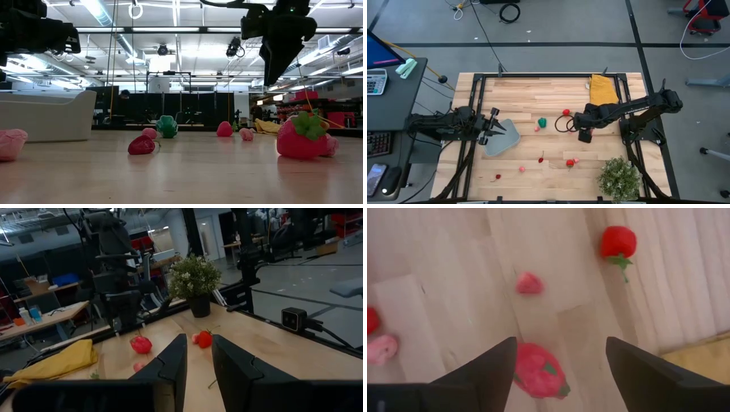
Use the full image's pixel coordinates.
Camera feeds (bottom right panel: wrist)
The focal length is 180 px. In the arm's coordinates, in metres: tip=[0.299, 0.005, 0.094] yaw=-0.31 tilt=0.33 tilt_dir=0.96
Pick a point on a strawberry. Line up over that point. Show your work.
Strawberry: pixel (536, 369)
Where the gripper would land: (546, 322)
Gap right in the picture ≈ -0.013 m
Gap up in the picture ≈ -0.040 m
Picture right, in the arm's axes = (cos(yaw), sin(yaw)) = (cos(-0.31), sin(-0.31)) = (0.952, -0.305)
Picture up, in the arm's axes = (-sin(yaw), cos(yaw)) = (0.305, 0.952)
Move = gap right × picture right + gap up × picture up = -0.013 × (0.952, -0.305) + (-0.040) × (0.305, 0.952) = (-0.025, -0.034) m
Target = tip + move = (0.299, 0.005) + (-0.025, -0.034) = (0.274, -0.029) m
Length of the move = √((-0.025)² + (-0.034)²) = 0.042 m
Lined up already (within 0.02 m)? 0.042 ≥ 0.02, so no
